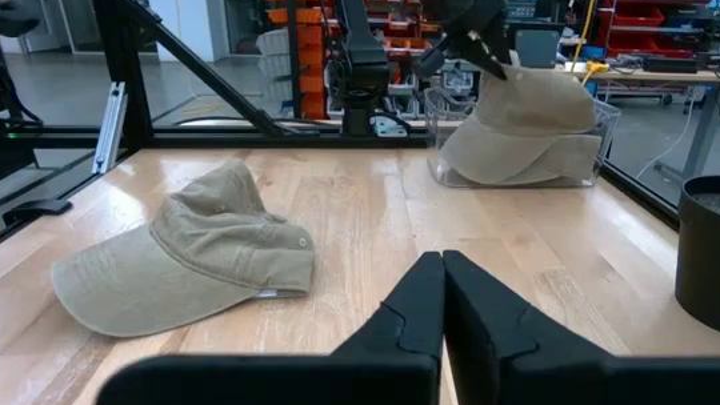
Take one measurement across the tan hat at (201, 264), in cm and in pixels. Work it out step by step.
True span ≈ 19.9 cm
Opposite edges: (92, 328), (282, 218)
Span in pixels = √((282 − 92)² + (328 − 218)²) = 220 px
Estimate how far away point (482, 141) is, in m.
0.569
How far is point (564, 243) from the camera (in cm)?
45.6
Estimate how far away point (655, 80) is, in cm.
220.5
